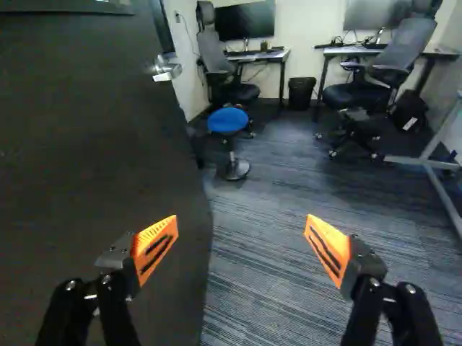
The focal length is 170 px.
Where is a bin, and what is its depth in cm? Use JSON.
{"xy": [302, 91], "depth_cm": 238.2}
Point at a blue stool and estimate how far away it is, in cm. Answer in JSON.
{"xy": [227, 121], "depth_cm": 127.1}
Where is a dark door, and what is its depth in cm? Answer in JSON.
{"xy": [93, 145], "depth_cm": 30.8}
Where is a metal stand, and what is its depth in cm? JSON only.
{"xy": [425, 162], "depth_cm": 136.5}
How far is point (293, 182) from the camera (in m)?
1.48
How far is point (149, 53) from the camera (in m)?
0.51
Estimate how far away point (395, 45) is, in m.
1.30
